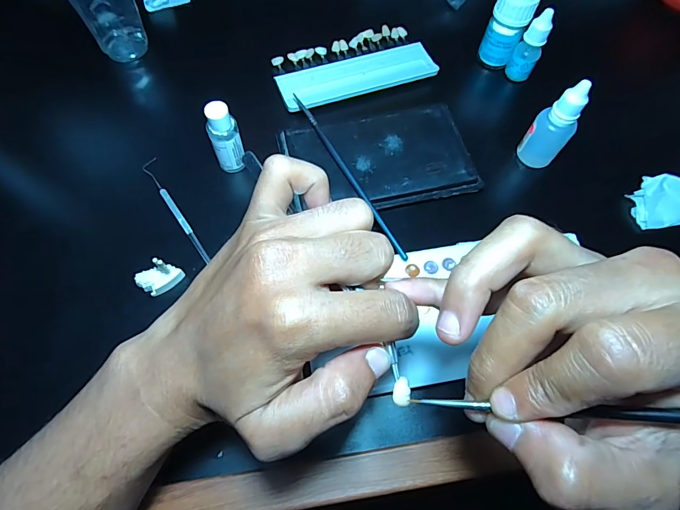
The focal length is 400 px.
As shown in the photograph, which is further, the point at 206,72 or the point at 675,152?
the point at 675,152

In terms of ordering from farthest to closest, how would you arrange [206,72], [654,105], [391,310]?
1. [654,105]
2. [206,72]
3. [391,310]

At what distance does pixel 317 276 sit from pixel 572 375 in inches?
3.68

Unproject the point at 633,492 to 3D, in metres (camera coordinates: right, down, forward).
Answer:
(0.092, 0.074, 0.125)

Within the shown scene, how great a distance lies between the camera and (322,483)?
0.237 meters

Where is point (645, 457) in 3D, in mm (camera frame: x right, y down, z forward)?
(100, 66, 131)

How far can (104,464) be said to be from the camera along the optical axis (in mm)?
170

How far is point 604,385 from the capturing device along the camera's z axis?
0.379 ft

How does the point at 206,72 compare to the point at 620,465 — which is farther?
the point at 206,72

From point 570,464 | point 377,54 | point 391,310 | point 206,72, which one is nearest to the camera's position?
point 570,464

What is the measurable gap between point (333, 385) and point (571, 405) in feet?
0.262

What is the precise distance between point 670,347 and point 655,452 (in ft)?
0.155

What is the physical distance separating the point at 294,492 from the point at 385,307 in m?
0.149

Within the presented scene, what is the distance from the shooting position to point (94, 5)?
32.4 centimetres

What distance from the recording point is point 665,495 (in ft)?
0.415

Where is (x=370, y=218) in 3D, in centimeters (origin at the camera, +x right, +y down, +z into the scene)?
(1.4, -1.7, 18.0)

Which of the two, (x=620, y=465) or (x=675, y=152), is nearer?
(x=620, y=465)

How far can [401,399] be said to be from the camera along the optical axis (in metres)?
0.159

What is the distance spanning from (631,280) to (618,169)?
2.066 ft

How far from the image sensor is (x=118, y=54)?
379 mm

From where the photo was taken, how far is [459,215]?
357 millimetres

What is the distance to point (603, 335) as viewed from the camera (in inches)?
4.53
